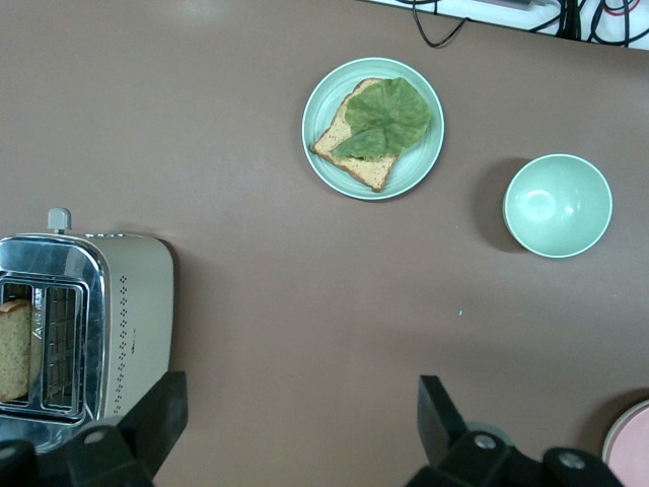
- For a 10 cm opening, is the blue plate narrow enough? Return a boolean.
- false
